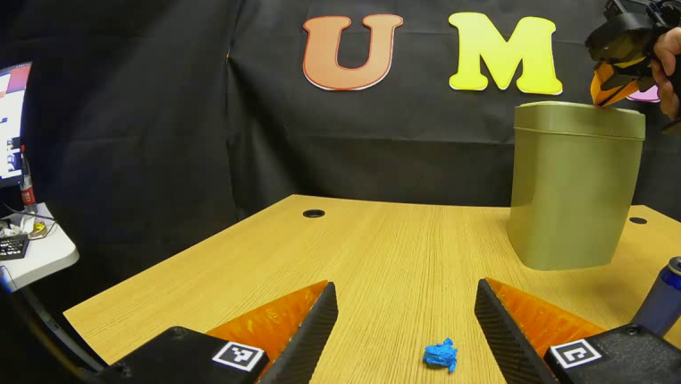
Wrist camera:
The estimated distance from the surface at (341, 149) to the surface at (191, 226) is 541 mm.
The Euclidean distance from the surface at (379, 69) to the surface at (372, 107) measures 130 mm.
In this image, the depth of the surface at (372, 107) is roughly 753 mm.
